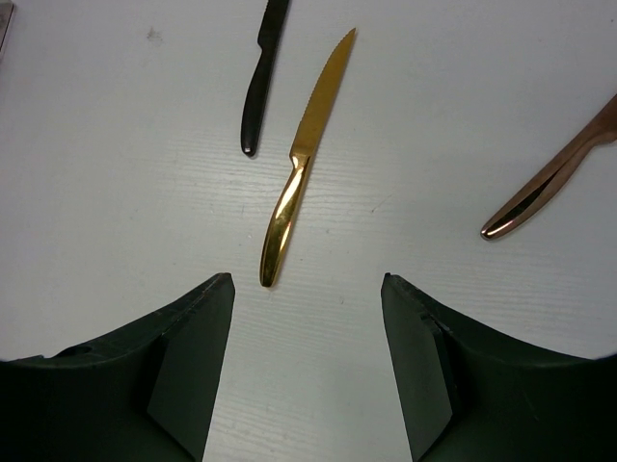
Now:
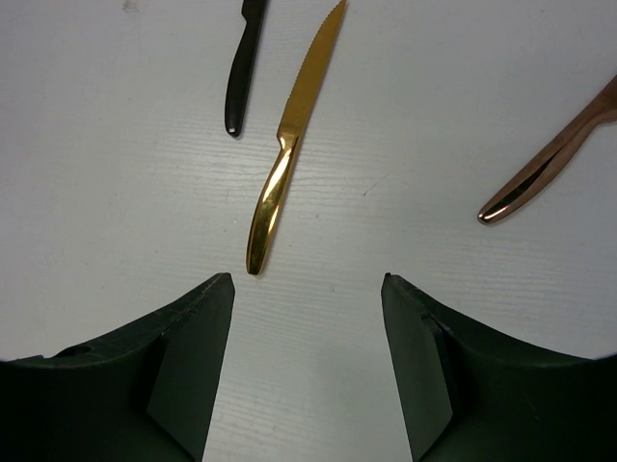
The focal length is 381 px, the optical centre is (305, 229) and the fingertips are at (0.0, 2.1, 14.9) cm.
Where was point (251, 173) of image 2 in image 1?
[265, 191]
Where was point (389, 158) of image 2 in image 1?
[397, 177]
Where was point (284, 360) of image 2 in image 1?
[295, 369]
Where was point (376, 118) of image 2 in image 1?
[384, 140]
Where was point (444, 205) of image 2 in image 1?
[449, 221]
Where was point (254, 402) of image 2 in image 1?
[266, 410]
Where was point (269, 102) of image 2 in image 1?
[283, 124]
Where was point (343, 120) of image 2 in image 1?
[353, 141]
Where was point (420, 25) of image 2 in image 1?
[426, 53]
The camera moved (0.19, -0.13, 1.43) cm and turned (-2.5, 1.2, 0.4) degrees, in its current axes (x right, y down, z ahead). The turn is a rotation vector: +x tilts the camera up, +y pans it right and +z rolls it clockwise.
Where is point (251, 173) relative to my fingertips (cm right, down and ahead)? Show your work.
Same point in image 1: (265, 191)
Lens distortion: small
With the camera's turn undone = (265, 191) rotated by (2.5, -1.2, -0.4) degrees = (256, 174)
Shift in x = 256 − 251 = 5 px, too small to triangulate
Depth by eye ≈ 28.1 cm
Right of the camera = (x − centre x) × depth ÷ focal length = (251 − 305) × 28.1 ÷ 381 = -4.0 cm
Down from the camera = (y − centre y) × depth ÷ focal length = (173 − 229) × 28.1 ÷ 381 = -4.1 cm
From the fingertips = (right, down, depth) − fingertips = (-4.0, -4.1, 28.1) − (0.0, 2.1, 14.9) = (-4.0, -6.2, 13.2) cm
Between the fingers? no
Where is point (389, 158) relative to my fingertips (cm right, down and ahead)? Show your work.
Same point in image 1: (397, 177)
Lens distortion: small
With the camera's turn undone = (397, 177) rotated by (2.5, -1.2, -0.4) degrees = (389, 160)
Shift in y = 160 − 158 = 2 px, too small to triangulate
Depth by eye ≈ 25.9 cm
Right of the camera = (x − centre x) × depth ÷ focal length = (389 − 305) × 25.9 ÷ 381 = 5.7 cm
Down from the camera = (y − centre y) × depth ÷ focal length = (158 − 229) × 25.9 ÷ 381 = -4.8 cm
From the fingertips = (right, down, depth) − fingertips = (5.7, -4.8, 25.9) − (0.0, 2.1, 14.9) = (5.7, -6.9, 11.0) cm
Between the fingers? no
